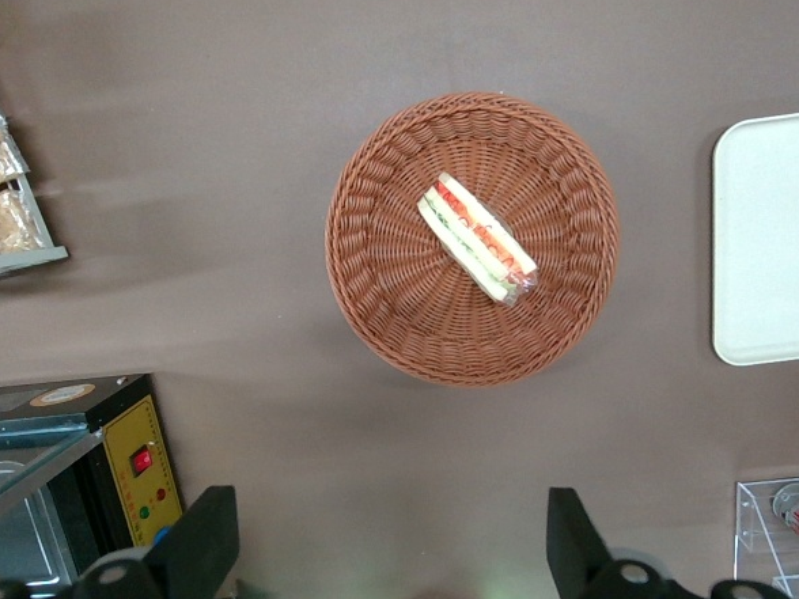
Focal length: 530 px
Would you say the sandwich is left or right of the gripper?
Right
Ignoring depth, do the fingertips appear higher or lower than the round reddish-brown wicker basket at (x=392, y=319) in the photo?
Lower
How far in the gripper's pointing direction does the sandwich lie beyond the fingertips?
About 33.8 centimeters
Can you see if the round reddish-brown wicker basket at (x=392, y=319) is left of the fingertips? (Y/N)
Y
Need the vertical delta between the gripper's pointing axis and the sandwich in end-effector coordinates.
Up by 7.8 centimeters
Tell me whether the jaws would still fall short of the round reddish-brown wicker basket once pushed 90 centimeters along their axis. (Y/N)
N
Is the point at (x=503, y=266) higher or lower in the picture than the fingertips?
Higher
